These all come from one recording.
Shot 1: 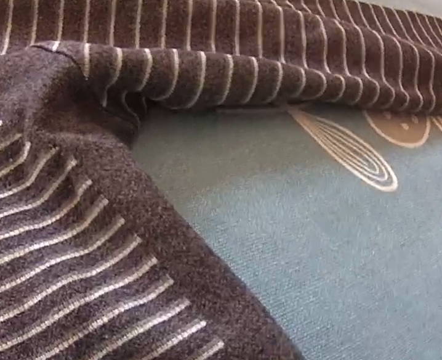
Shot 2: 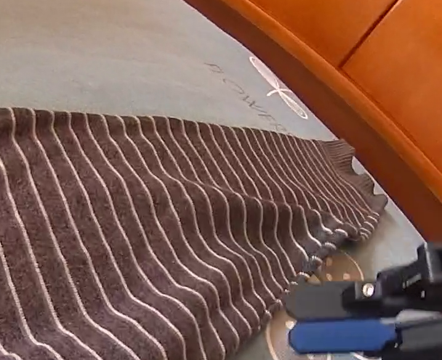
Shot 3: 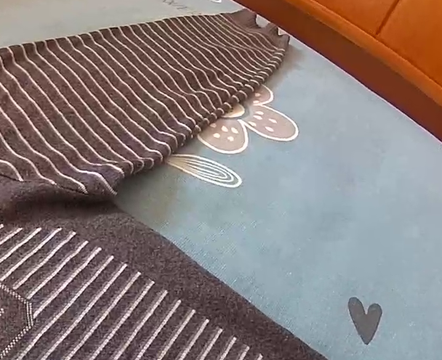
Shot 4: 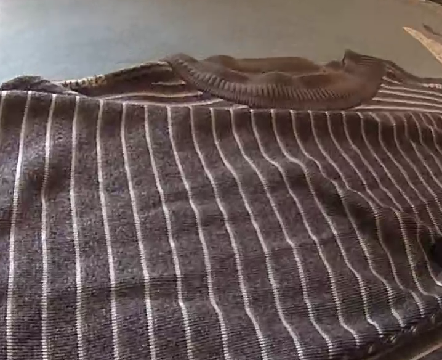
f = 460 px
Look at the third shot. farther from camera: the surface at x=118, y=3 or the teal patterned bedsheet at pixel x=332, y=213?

The surface at x=118, y=3, it's more distant.

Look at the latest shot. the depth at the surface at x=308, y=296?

Roughly 204 millimeters.

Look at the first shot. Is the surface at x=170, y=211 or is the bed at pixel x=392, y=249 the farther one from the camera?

The bed at pixel x=392, y=249 sits farther back.

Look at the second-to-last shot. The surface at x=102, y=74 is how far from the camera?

Looks like 432 millimeters.

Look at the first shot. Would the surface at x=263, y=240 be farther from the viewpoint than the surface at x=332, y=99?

No.

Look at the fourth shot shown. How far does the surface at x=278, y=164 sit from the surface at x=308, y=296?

I get 90 millimeters.

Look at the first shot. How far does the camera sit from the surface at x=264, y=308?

It's 174 millimeters away.

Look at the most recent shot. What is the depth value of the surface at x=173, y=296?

Estimated at 186 millimeters.

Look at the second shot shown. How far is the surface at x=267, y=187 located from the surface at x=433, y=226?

Around 293 millimeters.

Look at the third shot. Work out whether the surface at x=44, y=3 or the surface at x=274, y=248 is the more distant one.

The surface at x=44, y=3.

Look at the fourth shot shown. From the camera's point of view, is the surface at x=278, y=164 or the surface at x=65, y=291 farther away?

The surface at x=278, y=164 is deeper.

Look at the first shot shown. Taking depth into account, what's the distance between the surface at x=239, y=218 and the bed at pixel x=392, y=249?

Best guess: 83 millimeters.

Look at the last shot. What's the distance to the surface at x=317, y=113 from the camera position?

That's 307 millimeters.

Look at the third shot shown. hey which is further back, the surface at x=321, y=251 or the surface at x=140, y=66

the surface at x=140, y=66

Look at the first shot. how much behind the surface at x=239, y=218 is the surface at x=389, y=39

101 millimeters, approximately.

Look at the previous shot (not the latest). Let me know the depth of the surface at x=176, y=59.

Approximately 503 millimeters.

